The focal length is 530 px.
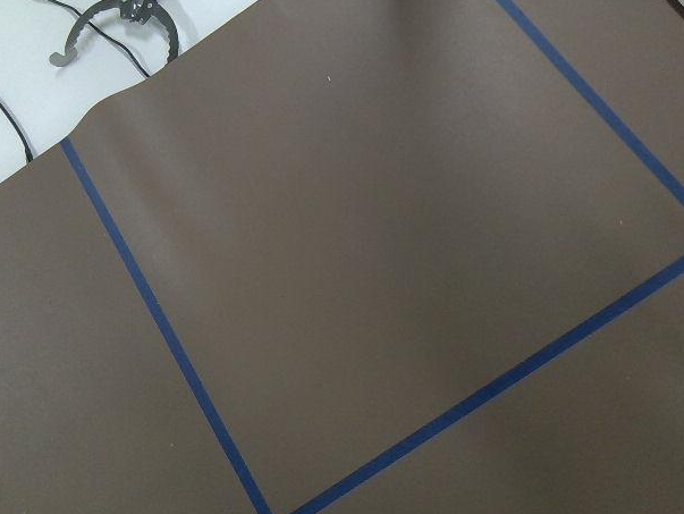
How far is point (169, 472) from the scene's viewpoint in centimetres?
43.0

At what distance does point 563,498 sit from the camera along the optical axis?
1.243ft

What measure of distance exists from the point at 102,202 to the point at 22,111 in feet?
0.880

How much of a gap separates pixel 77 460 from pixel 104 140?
287mm

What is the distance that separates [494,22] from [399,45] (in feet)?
0.269

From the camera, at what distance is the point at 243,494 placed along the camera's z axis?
0.417 metres

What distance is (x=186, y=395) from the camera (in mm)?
439

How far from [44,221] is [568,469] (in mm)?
492

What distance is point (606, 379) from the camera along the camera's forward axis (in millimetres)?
388

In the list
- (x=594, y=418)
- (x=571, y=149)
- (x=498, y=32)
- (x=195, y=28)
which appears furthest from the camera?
(x=195, y=28)

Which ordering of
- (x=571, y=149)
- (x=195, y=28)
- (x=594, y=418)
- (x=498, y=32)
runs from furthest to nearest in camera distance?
(x=195, y=28) > (x=498, y=32) > (x=571, y=149) > (x=594, y=418)

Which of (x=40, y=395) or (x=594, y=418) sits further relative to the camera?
(x=40, y=395)

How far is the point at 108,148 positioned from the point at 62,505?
0.315m

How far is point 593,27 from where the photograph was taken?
1.428 ft

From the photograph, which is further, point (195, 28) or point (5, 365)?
point (195, 28)

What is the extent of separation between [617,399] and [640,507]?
7.4 centimetres

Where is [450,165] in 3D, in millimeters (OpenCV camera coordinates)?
(90, -76, 436)

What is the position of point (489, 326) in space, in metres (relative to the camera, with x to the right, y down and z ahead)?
(0.114, 0.054, 0.408)

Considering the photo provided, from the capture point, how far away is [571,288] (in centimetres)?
40.3

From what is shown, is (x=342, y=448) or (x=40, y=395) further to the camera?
(x=40, y=395)

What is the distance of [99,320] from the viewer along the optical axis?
464 mm

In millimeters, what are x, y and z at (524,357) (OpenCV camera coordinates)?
(138, 77, 400)

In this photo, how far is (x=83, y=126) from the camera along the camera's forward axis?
1.649 feet
